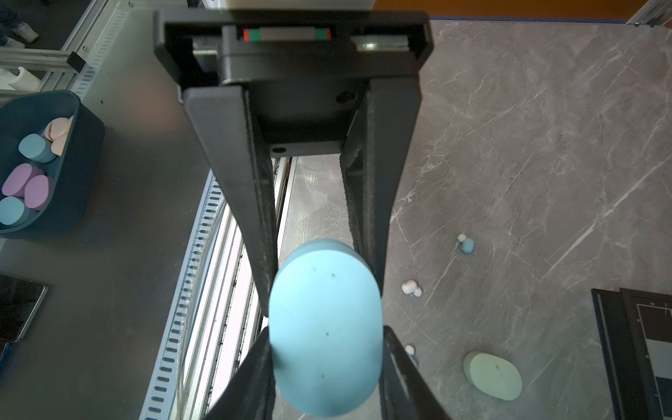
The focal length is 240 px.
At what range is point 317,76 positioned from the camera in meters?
0.080

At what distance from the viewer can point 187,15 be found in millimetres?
78

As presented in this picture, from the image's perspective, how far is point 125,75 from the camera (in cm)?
50.8

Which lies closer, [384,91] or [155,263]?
[384,91]

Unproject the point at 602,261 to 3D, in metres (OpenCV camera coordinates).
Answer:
(0.394, 0.080, 0.338)

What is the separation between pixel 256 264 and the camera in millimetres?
93

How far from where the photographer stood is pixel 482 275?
0.342m

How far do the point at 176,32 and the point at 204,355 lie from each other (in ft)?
1.236

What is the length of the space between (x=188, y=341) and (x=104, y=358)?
0.121 metres

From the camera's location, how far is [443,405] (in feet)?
0.972

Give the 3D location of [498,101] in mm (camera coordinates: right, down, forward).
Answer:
(315, -176, 436)

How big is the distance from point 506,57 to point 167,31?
0.605 metres

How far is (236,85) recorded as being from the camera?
7.8 cm

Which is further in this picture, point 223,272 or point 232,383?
point 223,272

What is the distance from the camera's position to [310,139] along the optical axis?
12.3cm

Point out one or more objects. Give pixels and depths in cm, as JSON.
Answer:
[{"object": "frame rail", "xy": [229, 287], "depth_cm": 35.9}]

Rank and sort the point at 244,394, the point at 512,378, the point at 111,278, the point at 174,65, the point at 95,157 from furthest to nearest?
the point at 95,157, the point at 111,278, the point at 512,378, the point at 174,65, the point at 244,394

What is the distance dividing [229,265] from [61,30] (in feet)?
2.387
